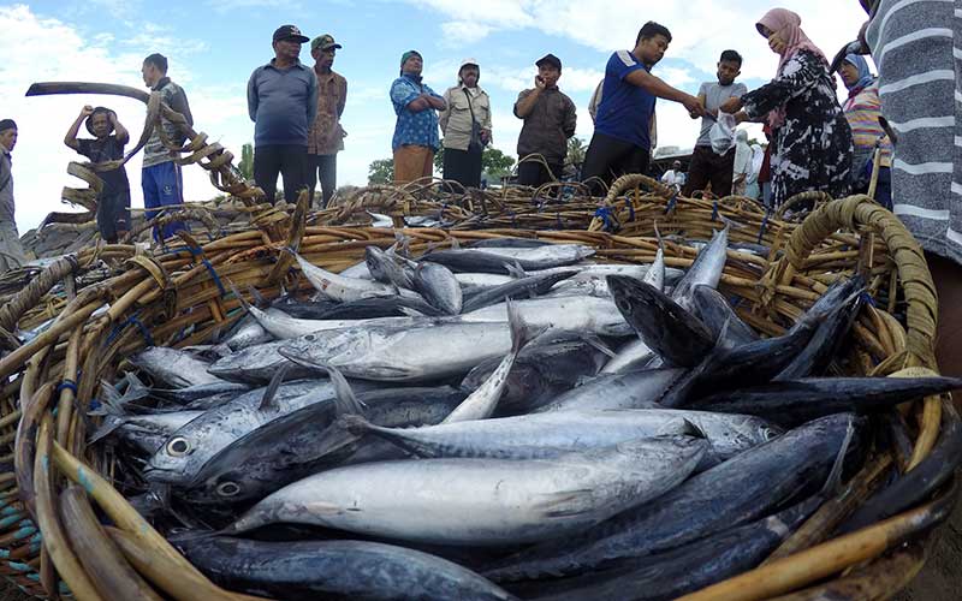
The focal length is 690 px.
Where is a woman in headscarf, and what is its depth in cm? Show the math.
Pixel: (800, 114)
Endpoints: (776, 9), (817, 189)
Span in pixels = sqrt((817 - 776)^2 + (189 - 9)^2) = 185 px
Physical span: about 118.2 cm
Depth = focal length * physical span / span in pixels = 690 * 118.2 / 185 = 440.9 cm
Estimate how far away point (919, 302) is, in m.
2.03
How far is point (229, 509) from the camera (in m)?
1.90
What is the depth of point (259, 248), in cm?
285.4
